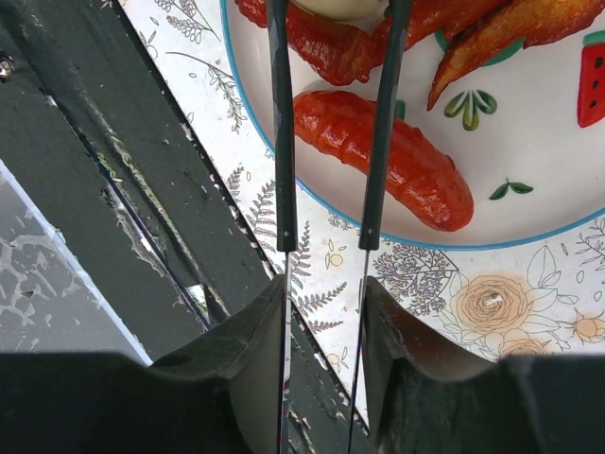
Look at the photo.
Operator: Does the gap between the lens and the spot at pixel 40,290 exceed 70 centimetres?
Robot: No.
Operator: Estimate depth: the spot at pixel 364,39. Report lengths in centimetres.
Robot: 16.3 centimetres.
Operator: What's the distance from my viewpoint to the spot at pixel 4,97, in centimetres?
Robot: 23.8 centimetres.
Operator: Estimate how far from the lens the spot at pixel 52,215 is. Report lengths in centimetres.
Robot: 26.5 centimetres.
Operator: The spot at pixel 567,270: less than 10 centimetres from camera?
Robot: No.
